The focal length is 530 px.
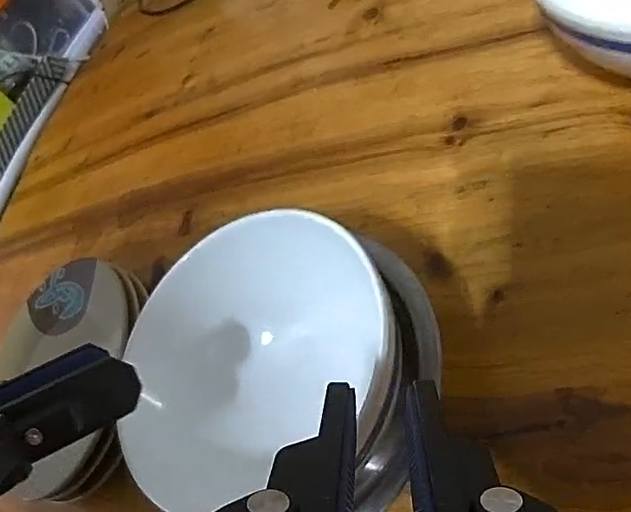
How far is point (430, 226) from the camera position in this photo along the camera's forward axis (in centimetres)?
23.0

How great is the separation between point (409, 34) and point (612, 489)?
0.275 metres

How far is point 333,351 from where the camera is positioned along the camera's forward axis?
172 millimetres

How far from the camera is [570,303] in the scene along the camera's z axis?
0.179m

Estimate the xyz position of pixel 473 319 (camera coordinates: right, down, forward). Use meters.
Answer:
(0.061, 0.025, 0.198)

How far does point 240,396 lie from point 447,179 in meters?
0.134

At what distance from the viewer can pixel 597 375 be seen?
162 mm

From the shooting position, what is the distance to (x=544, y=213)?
203 mm

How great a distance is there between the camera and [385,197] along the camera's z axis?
0.825 ft

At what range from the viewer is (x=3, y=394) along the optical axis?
17.1cm

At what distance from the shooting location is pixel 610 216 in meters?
0.186

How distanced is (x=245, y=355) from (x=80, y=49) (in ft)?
2.426

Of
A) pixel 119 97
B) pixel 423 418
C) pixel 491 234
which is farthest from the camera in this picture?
pixel 119 97

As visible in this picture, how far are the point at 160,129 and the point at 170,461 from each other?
0.309 metres

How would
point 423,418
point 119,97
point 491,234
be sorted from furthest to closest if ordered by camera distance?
point 119,97
point 491,234
point 423,418

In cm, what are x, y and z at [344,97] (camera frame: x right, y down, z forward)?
(1.6, -9.4, 30.6)

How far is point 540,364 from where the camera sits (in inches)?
6.90

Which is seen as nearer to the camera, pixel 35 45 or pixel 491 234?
pixel 491 234

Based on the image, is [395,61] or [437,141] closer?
[437,141]

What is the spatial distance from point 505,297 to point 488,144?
0.080 metres

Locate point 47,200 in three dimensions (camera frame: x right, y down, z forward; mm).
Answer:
(-264, -54, 472)

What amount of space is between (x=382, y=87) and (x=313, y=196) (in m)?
0.078

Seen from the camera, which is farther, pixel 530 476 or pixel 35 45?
pixel 35 45
